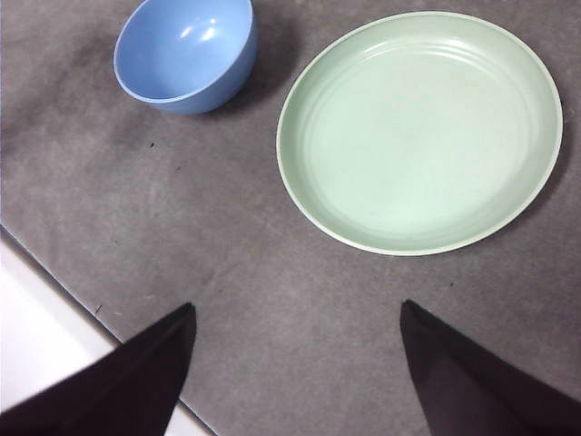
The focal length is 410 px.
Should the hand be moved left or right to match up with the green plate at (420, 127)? right
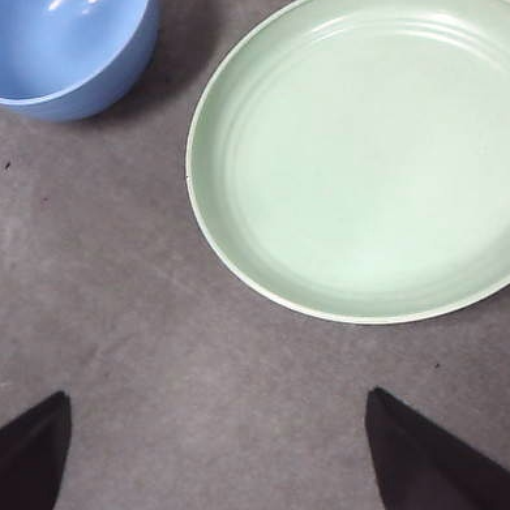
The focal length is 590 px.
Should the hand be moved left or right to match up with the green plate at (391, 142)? right
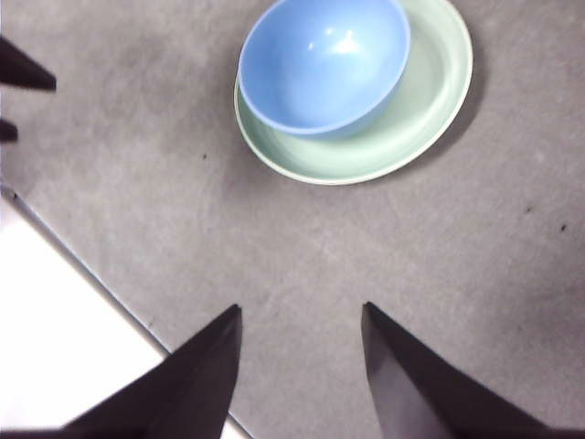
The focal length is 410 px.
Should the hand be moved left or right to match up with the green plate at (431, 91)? right
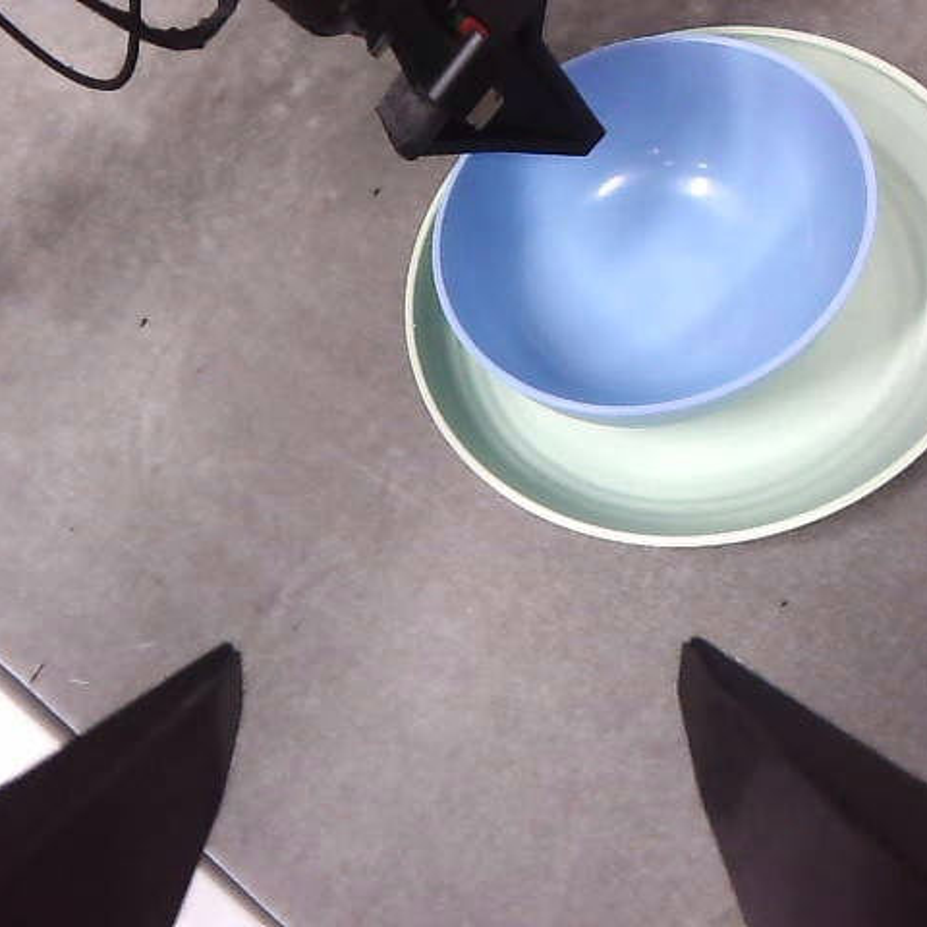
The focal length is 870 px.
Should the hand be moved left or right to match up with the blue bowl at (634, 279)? right
